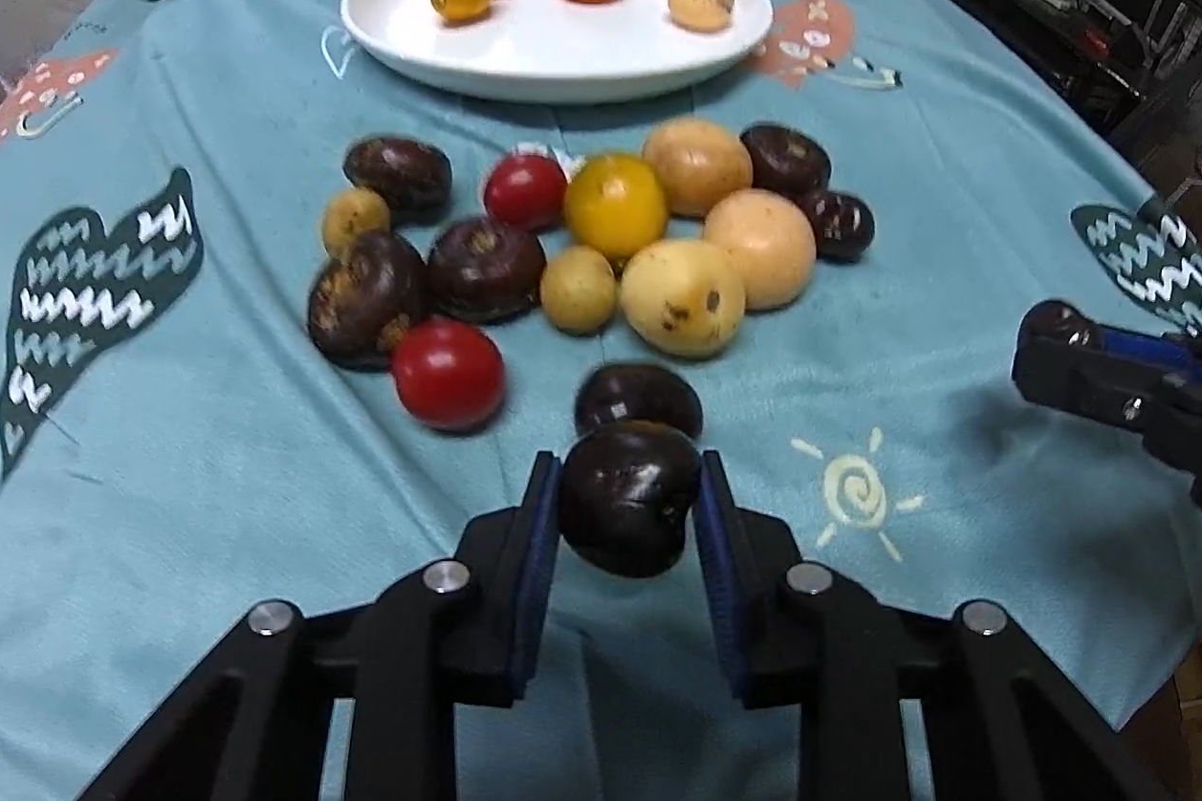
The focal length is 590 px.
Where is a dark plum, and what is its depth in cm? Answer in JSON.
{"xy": [626, 511], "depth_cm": 10.8}
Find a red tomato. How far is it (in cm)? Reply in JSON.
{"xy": [446, 374], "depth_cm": 15.8}
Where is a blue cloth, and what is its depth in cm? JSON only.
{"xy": [194, 524], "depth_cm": 13.9}
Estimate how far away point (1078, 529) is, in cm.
15.6
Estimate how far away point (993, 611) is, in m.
0.06
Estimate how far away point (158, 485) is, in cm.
14.3
